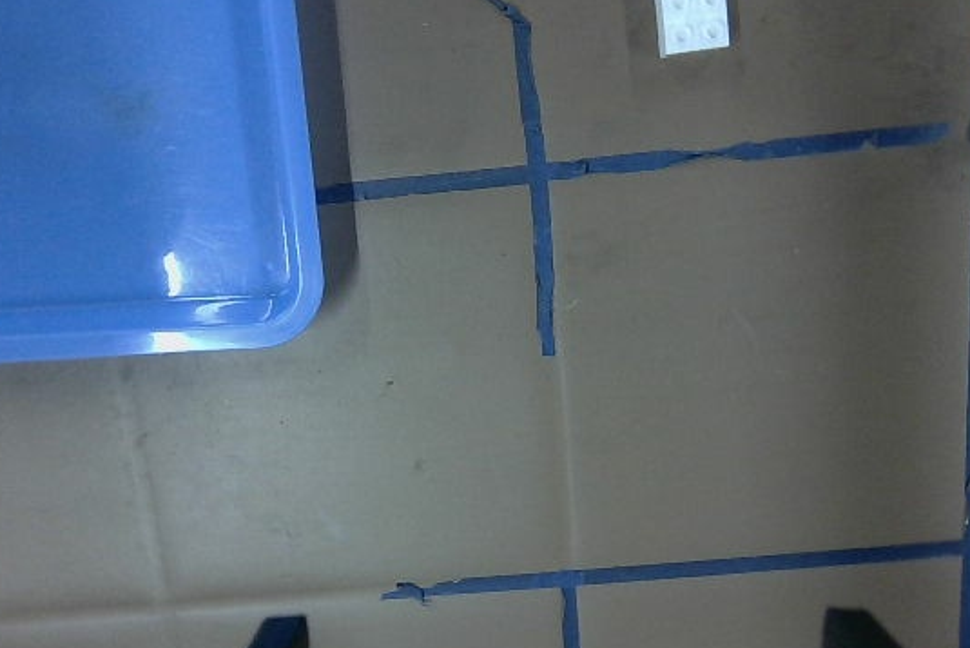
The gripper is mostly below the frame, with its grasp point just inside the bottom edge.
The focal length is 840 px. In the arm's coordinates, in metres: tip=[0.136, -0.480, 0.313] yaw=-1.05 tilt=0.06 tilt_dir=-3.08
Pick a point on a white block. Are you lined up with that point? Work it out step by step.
White block: at (689, 9)
Where the gripper would land: (537, 346)
Offset right in the picture ≈ 0.079 m
Offset up in the picture ≈ 0.175 m
Picture right, in the arm's axes = (cos(yaw), sin(yaw)) = (cos(-1.05), sin(-1.05)) = (0.498, -0.867)
Picture up, in the arm's axes = (-sin(yaw), cos(yaw)) = (0.867, 0.498)
Move = offset right * picture right + offset up * picture up = 0.079 * (0.498, -0.867) + 0.175 * (0.867, 0.498) = (0.191, 0.019) m
Target = tip + move = (0.136, -0.480) + (0.191, 0.019) = (0.327, -0.461) m
Distance to move = sqrt(0.191^2 + 0.019^2) = 0.192 m
Lined up (within 0.02 m)? 0.192 >= 0.02, so no
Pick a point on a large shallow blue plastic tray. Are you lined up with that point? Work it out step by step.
Large shallow blue plastic tray: at (115, 176)
Where the gripper would land: (537, 346)
Offset right in the picture ≈ -0.229 m
Offset up in the picture ≈ 0.098 m
Picture right, in the arm's axes = (cos(yaw), sin(yaw)) = (cos(-1.05), sin(-1.05)) = (0.498, -0.867)
Picture up, in the arm's axes = (-sin(yaw), cos(yaw)) = (0.867, 0.498)
Move = offset right * picture right + offset up * picture up = -0.229 * (0.498, -0.867) + 0.098 * (0.867, 0.498) = (-0.029, 0.247) m
Target = tip + move = (0.136, -0.480) + (-0.029, 0.247) = (0.107, -0.233) m
Distance to move = sqrt((-0.029)^2 + 0.247^2) = 0.249 m
Lined up (within 0.02 m)? 0.249 >= 0.02, so no
